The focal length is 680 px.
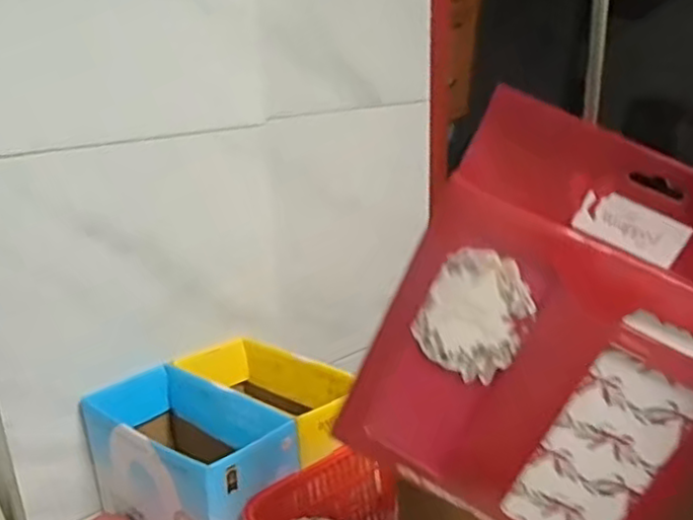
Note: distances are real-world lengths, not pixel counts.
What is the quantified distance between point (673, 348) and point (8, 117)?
1.812 ft

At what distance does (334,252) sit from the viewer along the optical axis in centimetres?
112.2

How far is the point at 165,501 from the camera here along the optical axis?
611 mm

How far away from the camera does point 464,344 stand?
405 mm

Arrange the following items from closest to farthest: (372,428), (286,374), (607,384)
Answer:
1. (607,384)
2. (372,428)
3. (286,374)

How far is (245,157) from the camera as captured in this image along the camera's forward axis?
832 mm

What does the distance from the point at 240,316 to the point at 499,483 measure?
484mm

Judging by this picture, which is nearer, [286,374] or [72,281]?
[72,281]

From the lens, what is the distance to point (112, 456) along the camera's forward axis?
0.664 meters

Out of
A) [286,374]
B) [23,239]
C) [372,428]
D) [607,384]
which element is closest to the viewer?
[607,384]

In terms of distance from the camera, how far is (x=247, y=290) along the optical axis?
2.760ft

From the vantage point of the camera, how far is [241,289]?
2.733 ft

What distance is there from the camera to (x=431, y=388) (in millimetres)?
420

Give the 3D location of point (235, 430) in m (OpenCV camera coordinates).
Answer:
(-0.116, 0.178, 0.692)

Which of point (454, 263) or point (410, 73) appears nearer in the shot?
point (454, 263)

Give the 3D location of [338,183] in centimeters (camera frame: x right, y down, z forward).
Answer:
(-1.4, -11.7, 112.1)

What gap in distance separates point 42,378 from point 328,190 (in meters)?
0.576

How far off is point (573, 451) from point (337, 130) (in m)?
0.790

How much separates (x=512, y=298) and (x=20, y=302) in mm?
474

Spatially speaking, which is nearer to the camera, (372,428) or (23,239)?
(372,428)

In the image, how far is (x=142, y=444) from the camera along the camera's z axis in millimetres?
612

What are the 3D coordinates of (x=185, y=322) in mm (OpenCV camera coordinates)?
(-188, 74, 785)

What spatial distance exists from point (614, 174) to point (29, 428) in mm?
584
